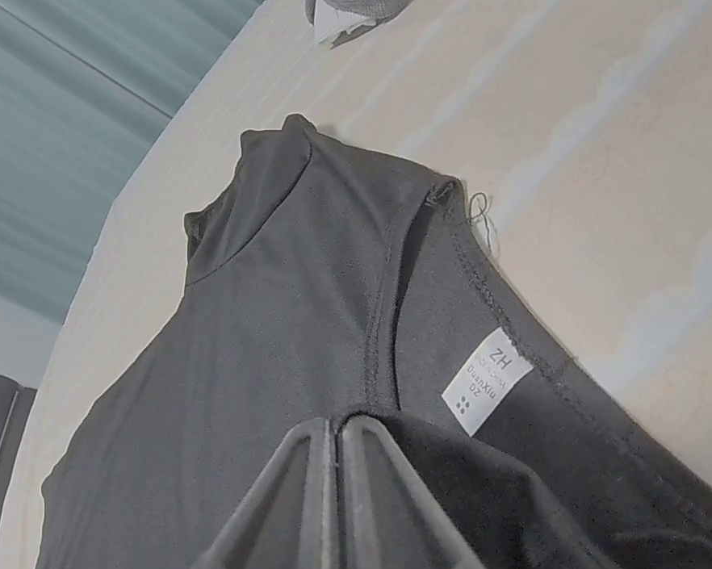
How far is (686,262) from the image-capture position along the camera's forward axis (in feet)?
0.342

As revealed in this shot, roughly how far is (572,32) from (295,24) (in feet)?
1.809

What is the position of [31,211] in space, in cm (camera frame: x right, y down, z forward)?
(-168.5, -32.0, 178.0)

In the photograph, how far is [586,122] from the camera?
14.5 centimetres

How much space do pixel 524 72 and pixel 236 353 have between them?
0.741 feet

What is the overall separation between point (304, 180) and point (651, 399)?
0.234 meters

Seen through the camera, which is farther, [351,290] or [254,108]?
[254,108]

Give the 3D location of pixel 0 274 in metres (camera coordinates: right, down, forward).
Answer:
(-2.040, 0.028, 1.941)

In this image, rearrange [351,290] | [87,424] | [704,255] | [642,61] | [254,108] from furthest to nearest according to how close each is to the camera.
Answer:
[254,108]
[87,424]
[351,290]
[642,61]
[704,255]

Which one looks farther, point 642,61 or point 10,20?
point 10,20

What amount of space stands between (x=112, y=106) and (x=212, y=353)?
1712 mm

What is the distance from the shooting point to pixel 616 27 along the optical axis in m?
0.145

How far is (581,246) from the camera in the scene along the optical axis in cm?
13.2

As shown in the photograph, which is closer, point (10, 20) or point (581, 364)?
point (581, 364)

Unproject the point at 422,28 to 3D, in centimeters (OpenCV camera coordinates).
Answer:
(5.1, -18.2, 26.5)

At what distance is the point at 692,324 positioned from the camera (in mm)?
98

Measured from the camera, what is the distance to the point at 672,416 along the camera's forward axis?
0.095 meters

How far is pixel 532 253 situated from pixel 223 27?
163.4 cm

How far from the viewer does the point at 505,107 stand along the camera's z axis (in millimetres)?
180

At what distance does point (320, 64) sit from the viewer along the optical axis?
389 millimetres

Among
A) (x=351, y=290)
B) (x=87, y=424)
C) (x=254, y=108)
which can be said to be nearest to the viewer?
(x=351, y=290)

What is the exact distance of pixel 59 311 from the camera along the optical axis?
7.671 feet

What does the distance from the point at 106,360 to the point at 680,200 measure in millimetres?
588
